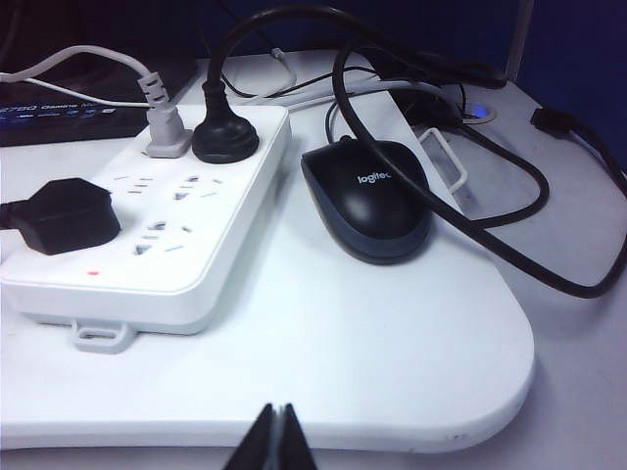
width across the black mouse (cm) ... 4
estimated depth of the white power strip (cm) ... 19
